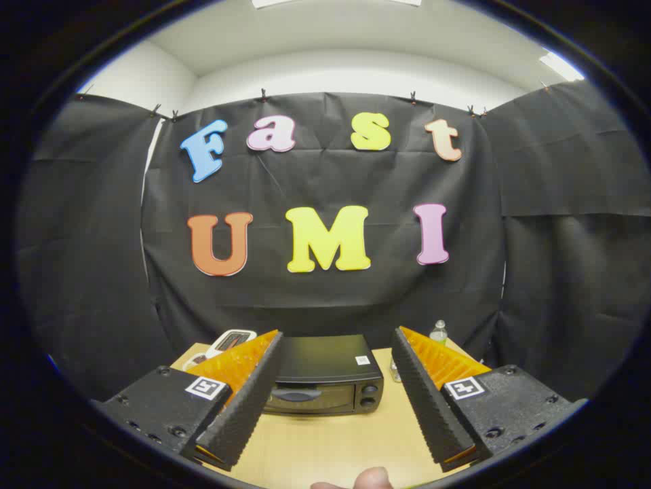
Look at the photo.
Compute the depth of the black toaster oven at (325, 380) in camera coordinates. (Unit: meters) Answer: 0.372 meters
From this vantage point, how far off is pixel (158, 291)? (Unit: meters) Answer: 0.808 meters
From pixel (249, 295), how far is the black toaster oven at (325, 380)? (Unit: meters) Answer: 0.586 meters
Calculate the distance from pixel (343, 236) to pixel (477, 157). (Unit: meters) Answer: 0.886 meters
